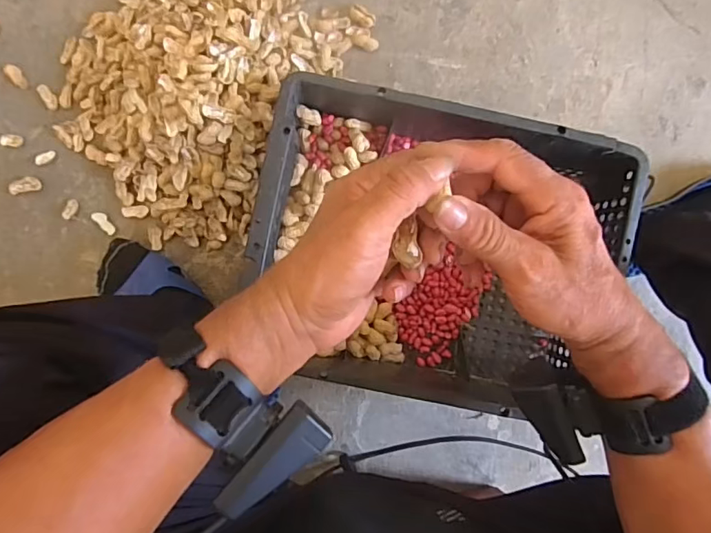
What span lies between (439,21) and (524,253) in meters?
0.511

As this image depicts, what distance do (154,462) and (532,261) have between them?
8.41 inches

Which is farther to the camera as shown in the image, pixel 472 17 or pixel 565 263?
pixel 472 17

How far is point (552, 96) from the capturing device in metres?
0.679

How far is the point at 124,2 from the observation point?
2.077ft

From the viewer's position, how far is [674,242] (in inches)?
23.45

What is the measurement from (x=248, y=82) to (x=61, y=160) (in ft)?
0.884

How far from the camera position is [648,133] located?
27.04 inches

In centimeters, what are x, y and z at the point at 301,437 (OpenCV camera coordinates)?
(-3.0, 9.5, 28.2)

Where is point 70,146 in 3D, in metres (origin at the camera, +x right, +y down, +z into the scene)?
(-0.358, -0.151, 0.637)

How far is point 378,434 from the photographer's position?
66.8cm

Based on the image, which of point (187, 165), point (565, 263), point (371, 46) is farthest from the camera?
point (371, 46)

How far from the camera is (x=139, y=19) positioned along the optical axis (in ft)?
2.000

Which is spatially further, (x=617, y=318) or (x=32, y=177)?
(x=32, y=177)

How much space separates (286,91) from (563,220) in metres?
0.354

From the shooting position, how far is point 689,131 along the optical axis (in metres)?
0.689

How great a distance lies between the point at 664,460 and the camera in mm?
289

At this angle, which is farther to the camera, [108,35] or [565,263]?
[108,35]

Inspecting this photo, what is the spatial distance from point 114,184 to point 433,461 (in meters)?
0.546

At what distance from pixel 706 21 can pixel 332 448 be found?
76.0 centimetres

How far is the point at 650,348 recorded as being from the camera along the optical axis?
0.908 feet

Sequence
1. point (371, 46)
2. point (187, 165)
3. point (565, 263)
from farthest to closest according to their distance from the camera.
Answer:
point (371, 46) → point (187, 165) → point (565, 263)

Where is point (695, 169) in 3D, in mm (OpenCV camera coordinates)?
(463, -133, 691)
